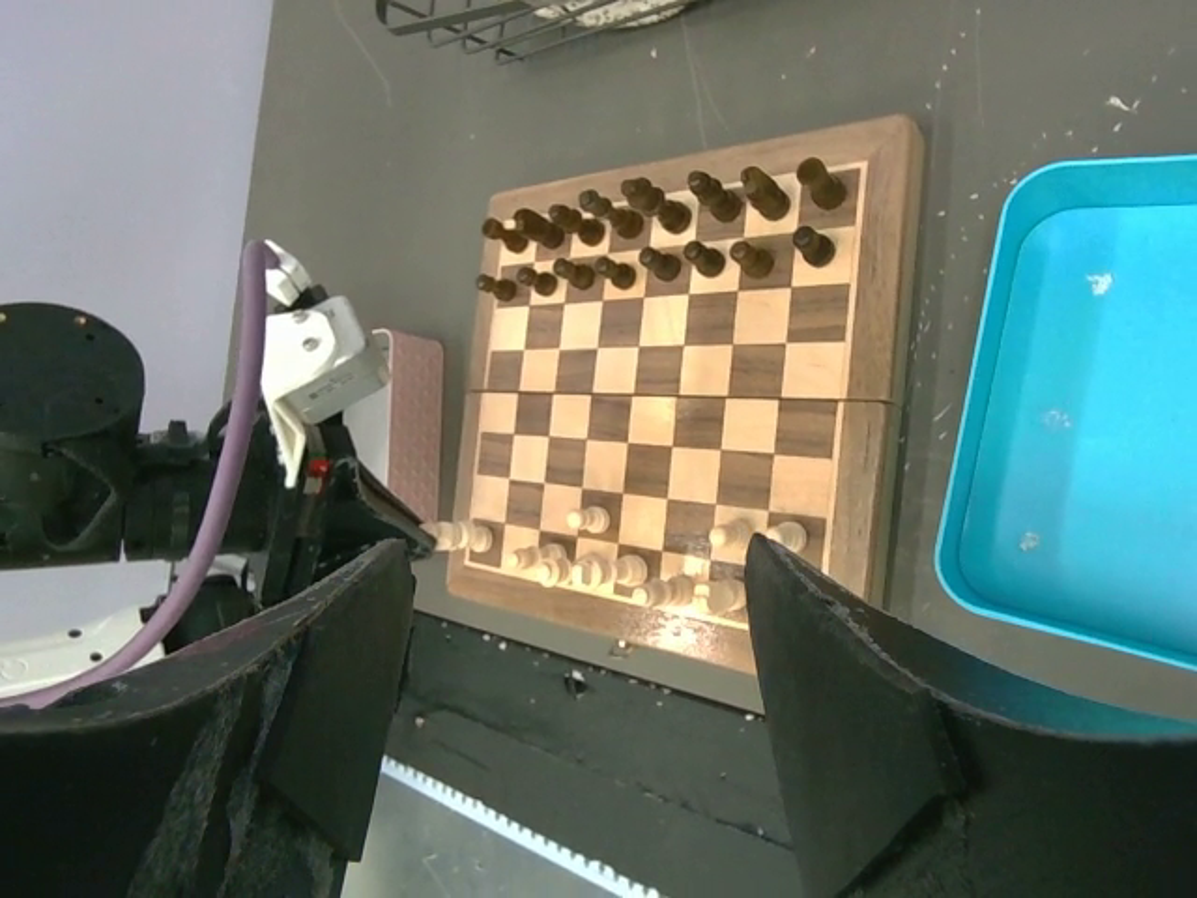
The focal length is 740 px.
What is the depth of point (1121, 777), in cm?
4.7
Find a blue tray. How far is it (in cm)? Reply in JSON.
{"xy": [1070, 509], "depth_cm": 32.0}
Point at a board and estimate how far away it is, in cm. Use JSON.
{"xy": [692, 403], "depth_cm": 41.1}
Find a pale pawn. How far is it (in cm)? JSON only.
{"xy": [591, 519], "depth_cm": 43.4}
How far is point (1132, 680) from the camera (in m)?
0.303
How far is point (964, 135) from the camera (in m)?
0.361
